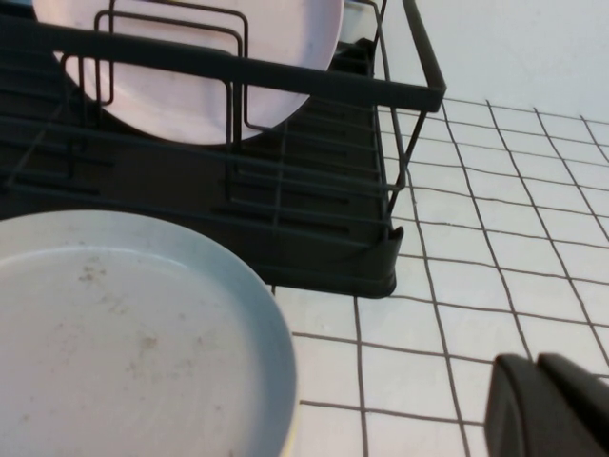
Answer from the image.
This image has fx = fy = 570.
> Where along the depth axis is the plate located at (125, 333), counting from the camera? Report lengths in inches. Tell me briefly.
The range from the camera to the plate located at (125, 333) is 10.2 inches.
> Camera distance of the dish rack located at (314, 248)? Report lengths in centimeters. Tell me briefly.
The dish rack located at (314, 248) lies at roughly 29.7 centimeters from the camera.
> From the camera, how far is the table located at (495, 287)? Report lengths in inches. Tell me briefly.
Relative to the camera, the table located at (495, 287) sits at a depth of 13.2 inches.
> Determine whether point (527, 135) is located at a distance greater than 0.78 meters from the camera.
No.
